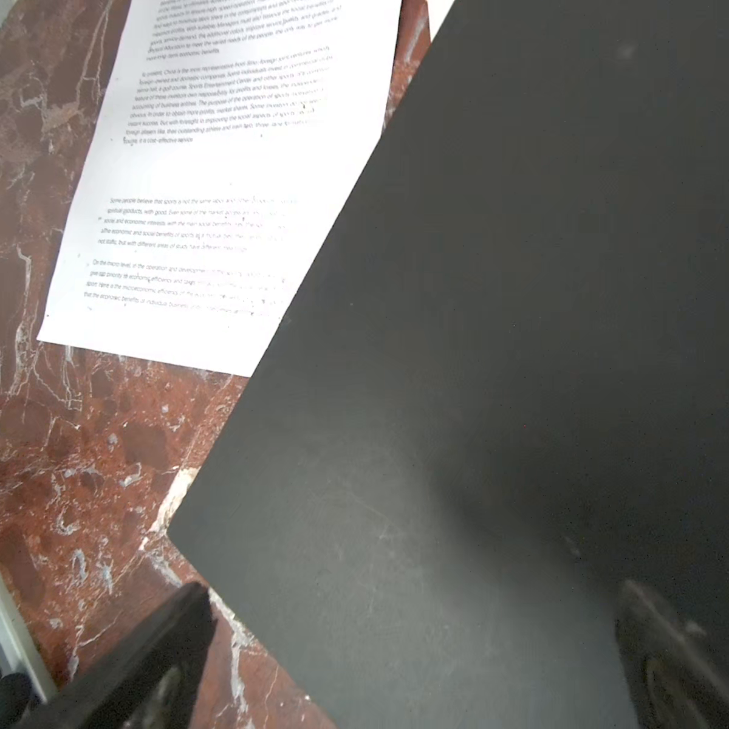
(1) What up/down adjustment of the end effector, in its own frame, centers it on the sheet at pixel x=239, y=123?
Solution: 0.099 m up.
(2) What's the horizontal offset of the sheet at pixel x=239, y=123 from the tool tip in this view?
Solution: 0.093 m left.
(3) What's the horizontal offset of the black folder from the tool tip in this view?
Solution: 0.087 m right.
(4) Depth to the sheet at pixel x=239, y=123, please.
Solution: 0.232 m.
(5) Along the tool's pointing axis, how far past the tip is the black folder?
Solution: 0.076 m.
